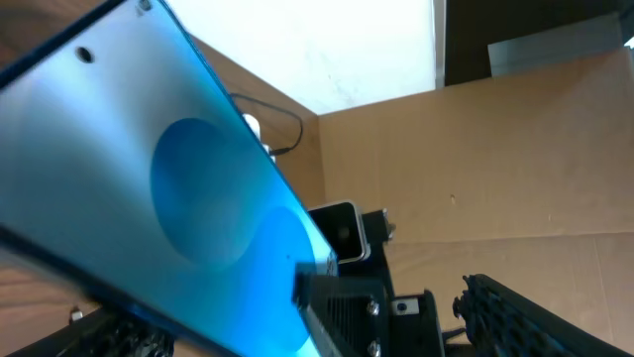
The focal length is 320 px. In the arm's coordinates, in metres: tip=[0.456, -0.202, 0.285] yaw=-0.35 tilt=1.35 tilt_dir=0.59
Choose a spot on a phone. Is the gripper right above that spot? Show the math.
Phone: pixel (151, 206)
Where the gripper would land: (256, 294)
Offset right in the picture ~ -0.045 m
Offset up in the picture ~ 0.013 m
Picture right, in the arm's axes = (cos(yaw), sin(yaw)) = (cos(-0.35), sin(-0.35)) = (0.939, -0.343)
Picture up, in the arm's axes = (-sin(yaw), cos(yaw)) = (0.343, 0.939)
Move = offset right * picture right + offset up * picture up = -0.045 * (0.939, -0.343) + 0.013 * (0.343, 0.939) = (-0.038, 0.028) m
New position = tip + move = (0.456, -0.202) + (-0.038, 0.028) = (0.418, -0.174) m
Distance to move = sqrt((-0.038)**2 + 0.028**2) = 0.047 m
Lined up (within 0.02 m)? 0.047 >= 0.02, so no
